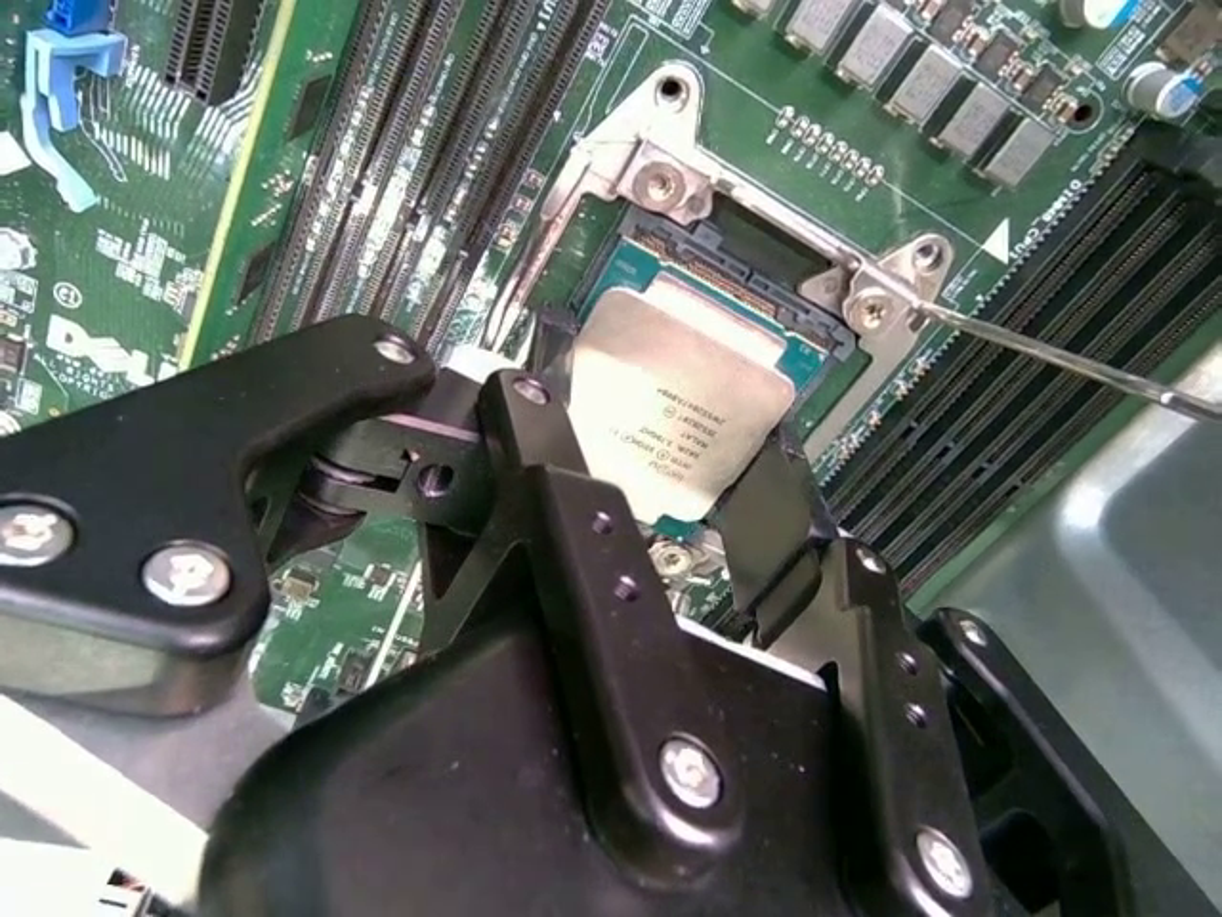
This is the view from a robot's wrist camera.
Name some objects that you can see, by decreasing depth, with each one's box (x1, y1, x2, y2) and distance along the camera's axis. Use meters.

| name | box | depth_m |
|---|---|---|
| black memory slot | [825, 126, 1222, 592] | 0.139 |
| black memory slot | [388, 4, 535, 342] | 0.130 |
| green motherboard | [0, 0, 1216, 711] | 0.128 |
| black memory slot | [359, 0, 535, 319] | 0.128 |
| metal CPU socket bracket | [485, 61, 1222, 457] | 0.126 |
| black memory slot | [315, 0, 464, 321] | 0.124 |
| black memory slot | [420, 0, 611, 346] | 0.122 |
| black memory slot | [256, 0, 430, 342] | 0.120 |
| cylindrical capacitor | [1125, 61, 1203, 120] | 0.118 |
| blue plastic clip | [21, 29, 126, 212] | 0.111 |
| thin metal rod | [913, 302, 1222, 420] | 0.095 |

